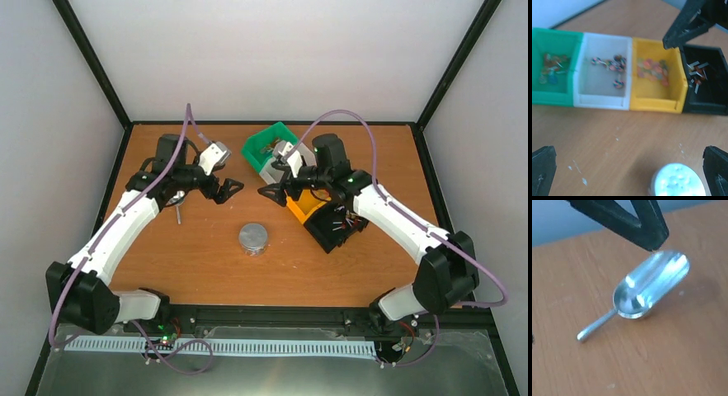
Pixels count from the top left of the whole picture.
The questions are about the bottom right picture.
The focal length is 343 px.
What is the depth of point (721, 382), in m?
0.400
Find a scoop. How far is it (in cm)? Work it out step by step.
Pixel: (646, 292)
Endpoints: (618, 284), (646, 313)
Apparent size = √((646 − 618)² + (313 − 284)²) = 40 px
Actual size ≈ 5.6 cm
Distance = focal length × actual size / apparent size = 343 × 5.6 / 40 = 48.0 cm
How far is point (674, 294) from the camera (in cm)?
50.2
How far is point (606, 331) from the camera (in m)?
0.468
